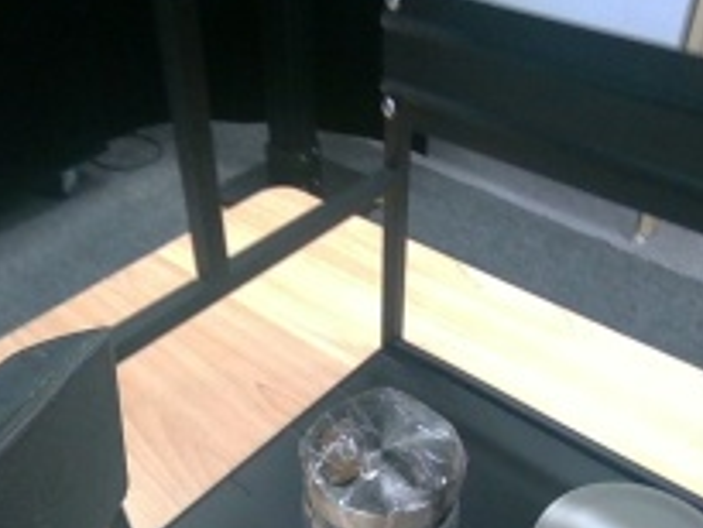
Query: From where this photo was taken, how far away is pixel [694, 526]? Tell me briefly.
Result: That's 20.9 centimeters.
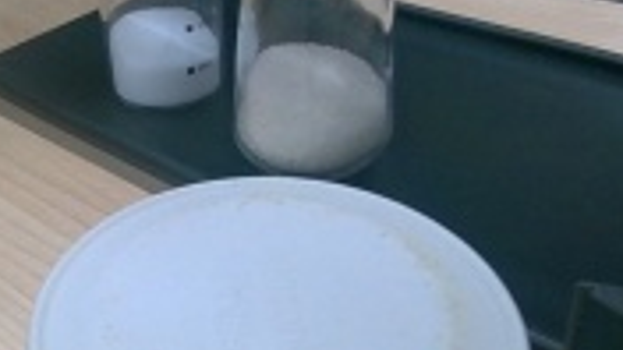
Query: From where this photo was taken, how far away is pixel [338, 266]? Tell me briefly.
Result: That's 11.6 centimeters.
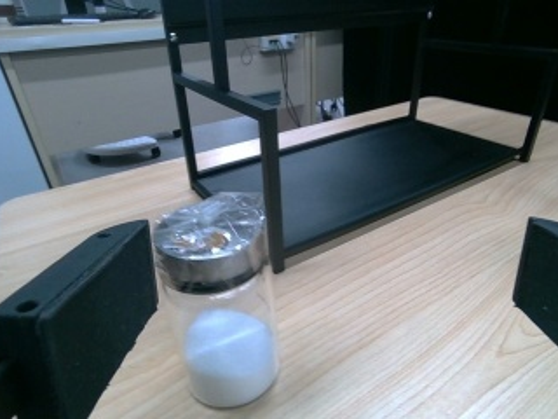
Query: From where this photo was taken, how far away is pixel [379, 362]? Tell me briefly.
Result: That's 26.1 centimeters.
